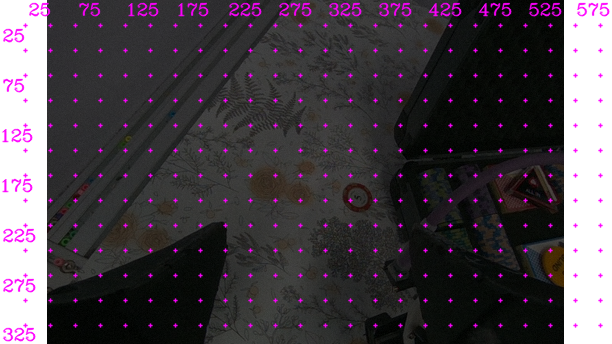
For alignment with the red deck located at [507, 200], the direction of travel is right.
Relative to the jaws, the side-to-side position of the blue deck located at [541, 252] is 26.6 centimetres right.
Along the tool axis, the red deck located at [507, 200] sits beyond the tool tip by 17.4 centimetres.
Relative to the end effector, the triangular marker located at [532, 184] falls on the right.
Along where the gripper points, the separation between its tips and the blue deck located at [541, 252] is 11.2 centimetres.
